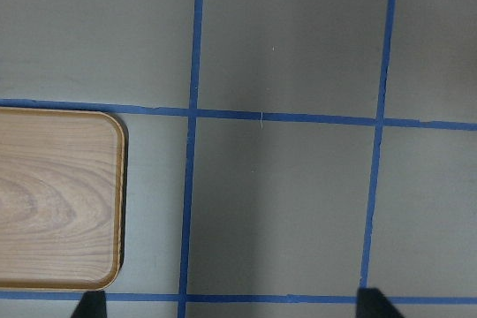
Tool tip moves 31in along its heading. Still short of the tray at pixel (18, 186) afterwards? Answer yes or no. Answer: No.
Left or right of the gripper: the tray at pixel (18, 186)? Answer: Left.
